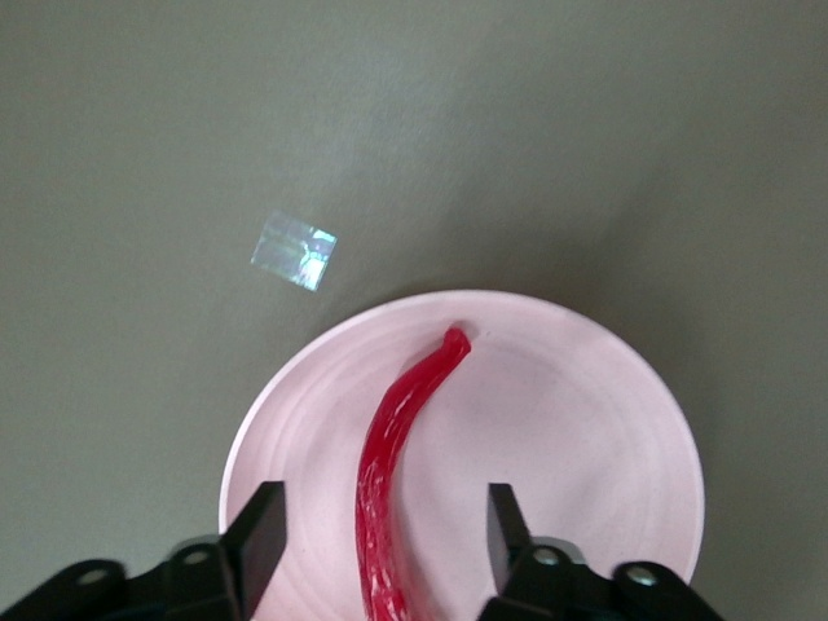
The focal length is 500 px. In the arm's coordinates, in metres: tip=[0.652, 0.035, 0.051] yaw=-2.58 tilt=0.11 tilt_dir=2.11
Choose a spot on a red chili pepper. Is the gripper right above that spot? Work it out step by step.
Red chili pepper: at (374, 485)
Where the gripper would land: (392, 449)
Offset right in the picture ≈ -0.008 m
Offset up in the picture ≈ -0.015 m
Picture right, in the arm's axes = (cos(yaw), sin(yaw)) = (cos(-2.58), sin(-2.58)) = (-0.846, -0.533)
Picture up, in the arm's axes = (-sin(yaw), cos(yaw)) = (0.533, -0.846)
Move = offset right × picture right + offset up × picture up = -0.008 × (-0.846, -0.533) + (-0.015) × (0.533, -0.846) = (-0.001, 0.017) m
New position = tip + move = (0.652, 0.035) + (-0.001, 0.017) = (0.651, 0.052) m
Distance to move = √((-0.001)² + 0.017²) = 0.017 m
Lined up (within 0.02 m)? 0.017 < 0.02, so yes
